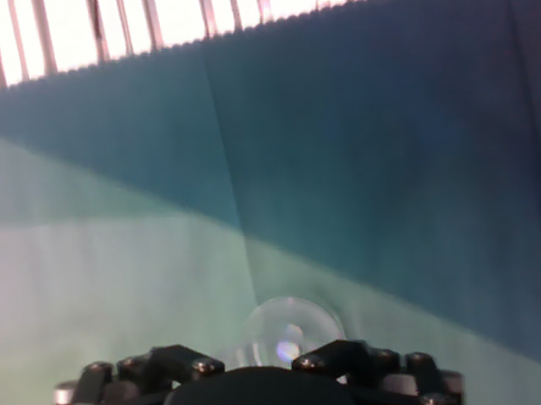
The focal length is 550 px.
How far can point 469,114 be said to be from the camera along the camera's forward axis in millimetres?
355

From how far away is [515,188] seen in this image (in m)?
0.354

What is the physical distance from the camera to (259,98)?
1.207 feet

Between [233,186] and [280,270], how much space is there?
6.5cm

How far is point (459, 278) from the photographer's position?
0.359 metres

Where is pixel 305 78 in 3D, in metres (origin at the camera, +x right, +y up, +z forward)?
(0.023, 0.082, 0.365)

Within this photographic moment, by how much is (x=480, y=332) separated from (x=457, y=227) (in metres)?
0.069

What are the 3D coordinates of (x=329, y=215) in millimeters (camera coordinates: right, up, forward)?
(39, -8, 366)

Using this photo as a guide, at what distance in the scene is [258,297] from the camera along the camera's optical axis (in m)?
0.372

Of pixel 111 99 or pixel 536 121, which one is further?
pixel 111 99

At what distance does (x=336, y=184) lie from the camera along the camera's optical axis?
36.5 centimetres

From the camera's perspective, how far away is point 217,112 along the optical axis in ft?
1.217

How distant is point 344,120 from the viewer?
36.3cm

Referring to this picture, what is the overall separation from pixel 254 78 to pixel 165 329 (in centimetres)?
18.1

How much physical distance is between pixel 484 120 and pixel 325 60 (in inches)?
4.29

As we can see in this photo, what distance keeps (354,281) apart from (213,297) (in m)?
0.096

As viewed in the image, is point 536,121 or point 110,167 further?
point 110,167

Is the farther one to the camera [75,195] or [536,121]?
[75,195]

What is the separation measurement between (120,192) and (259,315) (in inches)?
5.01

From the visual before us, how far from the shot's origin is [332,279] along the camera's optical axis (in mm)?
367

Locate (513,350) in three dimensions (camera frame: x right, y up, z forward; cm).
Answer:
(15.6, -9.5, 35.8)
